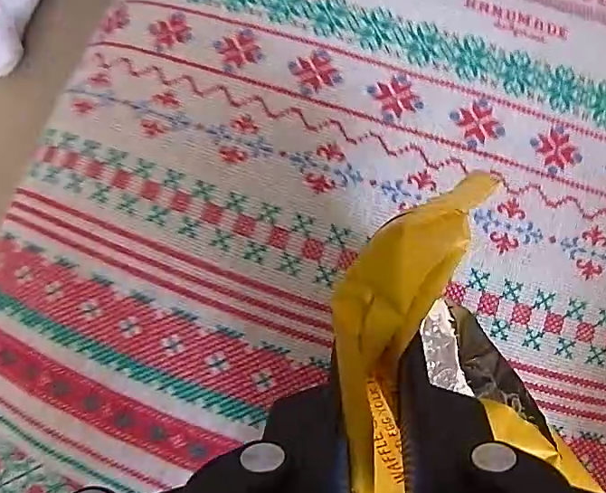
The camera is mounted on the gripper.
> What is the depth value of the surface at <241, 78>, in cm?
I'd say 18.2 cm.
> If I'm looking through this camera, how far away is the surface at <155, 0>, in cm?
Its depth is about 19.4 cm.
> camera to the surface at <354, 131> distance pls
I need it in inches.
6.9 in from the camera.
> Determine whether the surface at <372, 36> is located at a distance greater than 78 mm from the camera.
Yes.
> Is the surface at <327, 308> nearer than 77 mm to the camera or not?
No.
